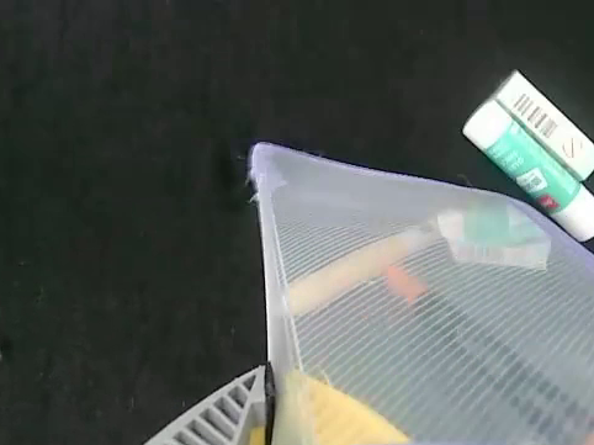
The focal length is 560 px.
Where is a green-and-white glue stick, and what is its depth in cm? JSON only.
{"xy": [492, 130], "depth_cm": 28.1}
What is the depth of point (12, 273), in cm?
25.3
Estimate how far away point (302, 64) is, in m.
0.257
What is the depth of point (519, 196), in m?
0.282
